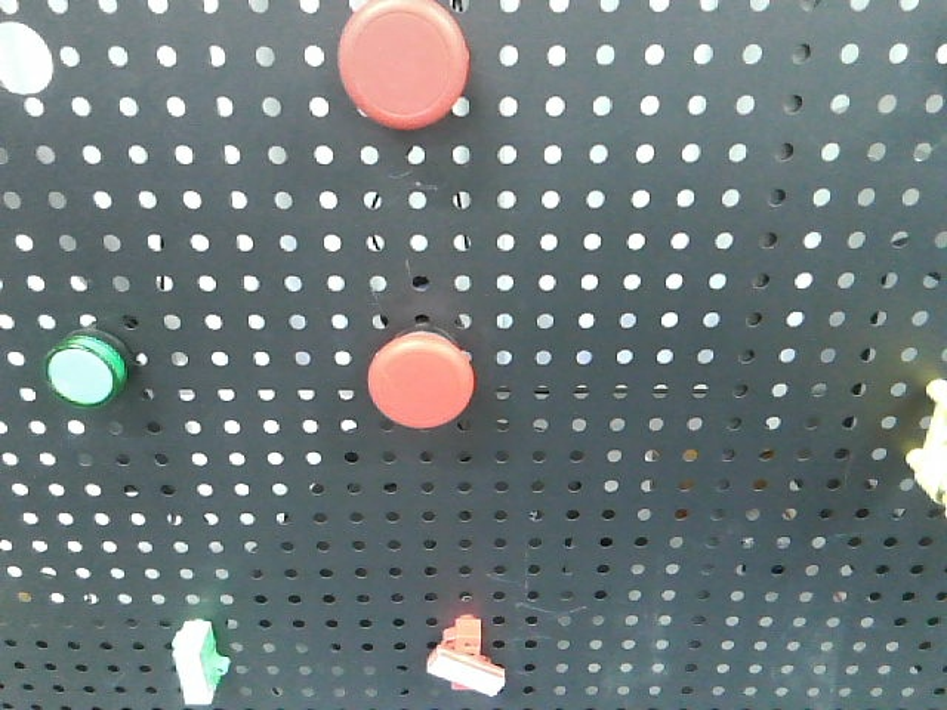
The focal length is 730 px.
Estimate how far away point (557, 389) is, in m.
0.29
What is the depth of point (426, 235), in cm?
26.3
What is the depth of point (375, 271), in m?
0.27
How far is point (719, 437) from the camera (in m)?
0.30
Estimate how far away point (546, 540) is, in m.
0.33
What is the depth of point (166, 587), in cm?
33.9
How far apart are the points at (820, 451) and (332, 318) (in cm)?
20.9
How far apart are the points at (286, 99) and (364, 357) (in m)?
0.10
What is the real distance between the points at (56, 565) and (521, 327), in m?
0.24
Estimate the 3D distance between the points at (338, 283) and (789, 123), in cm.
16.8
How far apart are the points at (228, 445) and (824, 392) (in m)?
0.25
